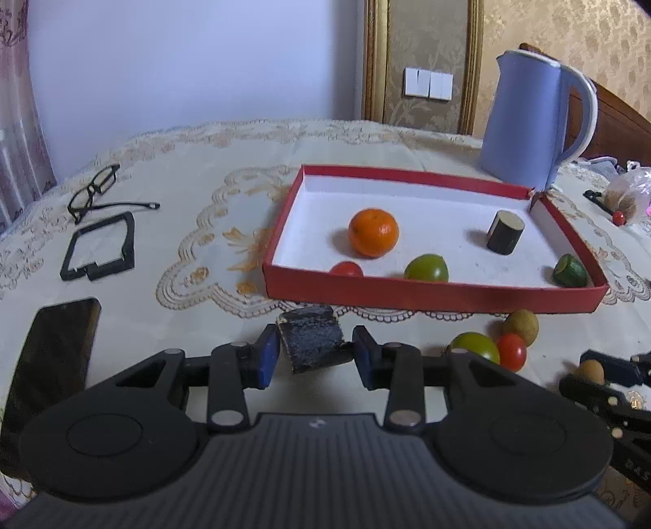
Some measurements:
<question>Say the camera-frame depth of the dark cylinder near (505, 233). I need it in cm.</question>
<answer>The dark cylinder near (505, 233) sits about 25.7 centimeters away.</answer>
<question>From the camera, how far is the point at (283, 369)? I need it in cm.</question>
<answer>The depth is 18.0 centimeters.</answer>
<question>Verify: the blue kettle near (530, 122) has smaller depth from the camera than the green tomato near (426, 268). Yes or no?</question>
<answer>No.</answer>
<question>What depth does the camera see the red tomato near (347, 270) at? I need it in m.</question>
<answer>Looks like 0.218 meters.</answer>
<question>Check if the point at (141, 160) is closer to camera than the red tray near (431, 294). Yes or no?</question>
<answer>No.</answer>
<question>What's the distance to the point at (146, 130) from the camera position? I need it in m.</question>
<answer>Around 0.855 meters.</answer>
